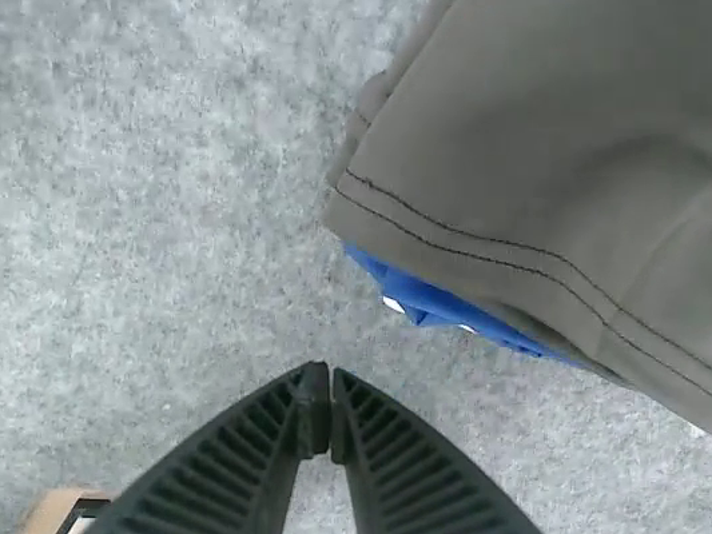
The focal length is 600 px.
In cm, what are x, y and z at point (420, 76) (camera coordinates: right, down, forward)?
(1.8, -5.5, 17.4)

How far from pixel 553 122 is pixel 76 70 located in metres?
0.166

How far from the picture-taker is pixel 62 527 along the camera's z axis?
0.265 meters

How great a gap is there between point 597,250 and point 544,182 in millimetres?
26

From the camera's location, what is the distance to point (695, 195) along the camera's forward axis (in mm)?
188

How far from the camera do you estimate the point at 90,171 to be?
9.03 inches

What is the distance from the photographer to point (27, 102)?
0.222 m

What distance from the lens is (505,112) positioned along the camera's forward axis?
0.583 ft

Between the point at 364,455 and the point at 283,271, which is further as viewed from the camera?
the point at 283,271

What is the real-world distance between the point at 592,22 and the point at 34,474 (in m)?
0.275

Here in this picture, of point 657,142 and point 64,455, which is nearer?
point 657,142

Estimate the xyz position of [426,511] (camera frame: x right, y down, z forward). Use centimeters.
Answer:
(1.1, 3.7, 8.9)

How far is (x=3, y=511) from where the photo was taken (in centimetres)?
26.4

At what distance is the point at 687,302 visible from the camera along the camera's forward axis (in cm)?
19.0

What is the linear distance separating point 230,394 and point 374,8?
6.37 inches

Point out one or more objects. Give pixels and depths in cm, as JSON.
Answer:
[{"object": "blue shirt", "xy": [444, 307], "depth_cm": 20.5}, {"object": "olive-grey folded shirt", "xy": [571, 150], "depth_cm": 18.3}]

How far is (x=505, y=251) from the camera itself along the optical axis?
17.4 cm
